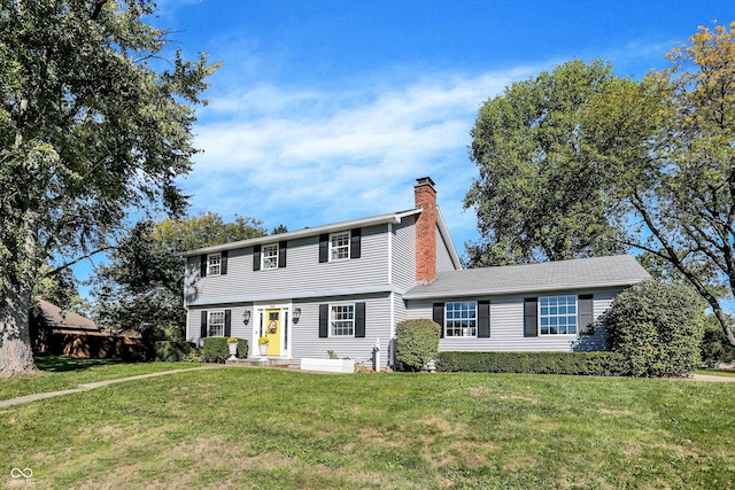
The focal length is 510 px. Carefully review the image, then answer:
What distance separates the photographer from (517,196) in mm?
29953

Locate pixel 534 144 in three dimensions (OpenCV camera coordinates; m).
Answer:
(10.33, -6.25, 31.30)

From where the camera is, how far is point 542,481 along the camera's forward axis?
6832 mm

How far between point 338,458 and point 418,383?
4.87 metres

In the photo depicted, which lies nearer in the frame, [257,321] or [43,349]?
[257,321]

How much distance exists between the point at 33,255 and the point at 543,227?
24.6 metres

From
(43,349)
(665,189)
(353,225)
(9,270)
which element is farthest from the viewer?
(43,349)

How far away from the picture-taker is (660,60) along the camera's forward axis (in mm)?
24469

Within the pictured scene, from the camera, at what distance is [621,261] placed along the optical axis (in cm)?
1872

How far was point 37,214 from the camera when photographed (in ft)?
56.4

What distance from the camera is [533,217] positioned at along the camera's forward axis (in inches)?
1180

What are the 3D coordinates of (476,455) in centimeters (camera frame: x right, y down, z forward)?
(165, 319, 768)

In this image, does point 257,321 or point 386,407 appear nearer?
point 386,407

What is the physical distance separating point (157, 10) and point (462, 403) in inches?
691

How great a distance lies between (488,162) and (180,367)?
22717 mm

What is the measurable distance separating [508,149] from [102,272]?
1022 inches

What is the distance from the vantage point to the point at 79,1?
51.9ft

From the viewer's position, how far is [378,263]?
1920 centimetres

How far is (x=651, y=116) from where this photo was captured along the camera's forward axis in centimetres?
2517

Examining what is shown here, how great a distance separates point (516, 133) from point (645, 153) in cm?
808

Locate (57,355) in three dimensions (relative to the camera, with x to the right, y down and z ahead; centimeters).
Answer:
(-1922, 685, 3144)

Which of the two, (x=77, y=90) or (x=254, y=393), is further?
(x=77, y=90)

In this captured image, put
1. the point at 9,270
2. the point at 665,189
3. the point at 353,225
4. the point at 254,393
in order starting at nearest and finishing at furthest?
the point at 254,393
the point at 9,270
the point at 353,225
the point at 665,189
